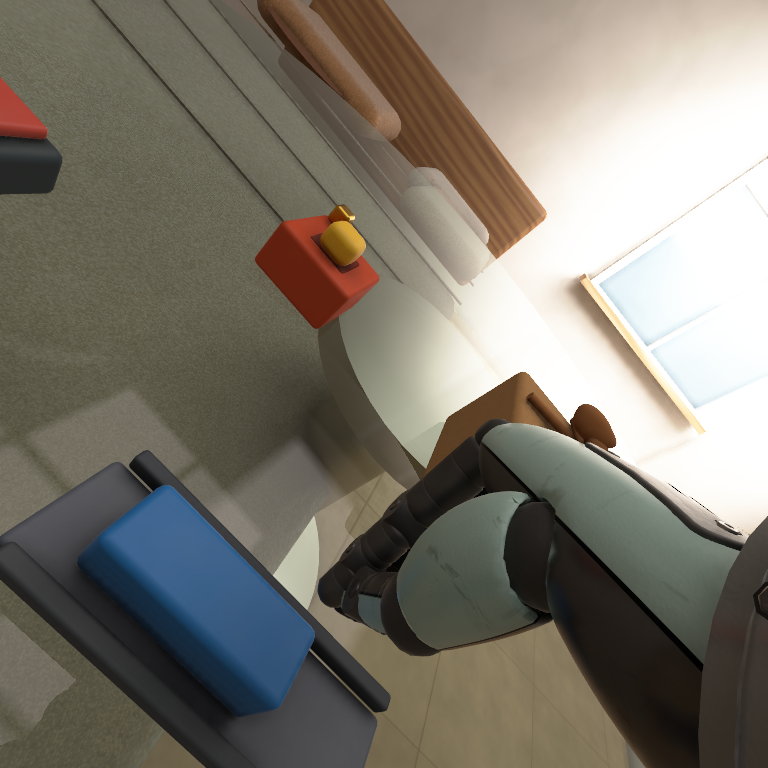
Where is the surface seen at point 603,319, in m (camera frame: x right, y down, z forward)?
(1.382, -0.406, 2.588)

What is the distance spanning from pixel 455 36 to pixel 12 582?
2926 mm

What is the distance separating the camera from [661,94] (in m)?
2.067

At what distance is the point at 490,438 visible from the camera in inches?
4.24

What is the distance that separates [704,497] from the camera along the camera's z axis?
2.302 m

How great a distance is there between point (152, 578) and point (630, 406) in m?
3.138

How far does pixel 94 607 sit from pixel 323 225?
31.5 centimetres

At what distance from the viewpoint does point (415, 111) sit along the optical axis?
2.076 m

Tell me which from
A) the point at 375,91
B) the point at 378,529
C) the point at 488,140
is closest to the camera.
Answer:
the point at 378,529

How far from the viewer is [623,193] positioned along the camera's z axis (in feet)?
7.502

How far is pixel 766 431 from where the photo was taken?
2.362 meters

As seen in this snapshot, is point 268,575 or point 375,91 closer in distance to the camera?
point 268,575

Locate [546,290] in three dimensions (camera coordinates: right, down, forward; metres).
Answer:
(1.039, -0.598, 2.628)

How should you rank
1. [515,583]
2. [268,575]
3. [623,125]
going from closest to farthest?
[515,583] < [268,575] < [623,125]

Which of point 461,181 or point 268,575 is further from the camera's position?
point 461,181

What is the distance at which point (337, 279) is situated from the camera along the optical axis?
1.087 ft

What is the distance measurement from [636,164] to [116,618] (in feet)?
9.279

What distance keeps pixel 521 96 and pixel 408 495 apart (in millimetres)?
2774

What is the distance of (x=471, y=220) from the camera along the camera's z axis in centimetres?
189.4

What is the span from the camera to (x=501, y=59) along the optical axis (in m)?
2.219

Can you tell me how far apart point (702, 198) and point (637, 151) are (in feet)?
1.394

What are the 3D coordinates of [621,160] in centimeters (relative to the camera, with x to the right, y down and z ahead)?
(128.8, -121.2, 222.9)

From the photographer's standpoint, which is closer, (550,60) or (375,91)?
(375,91)
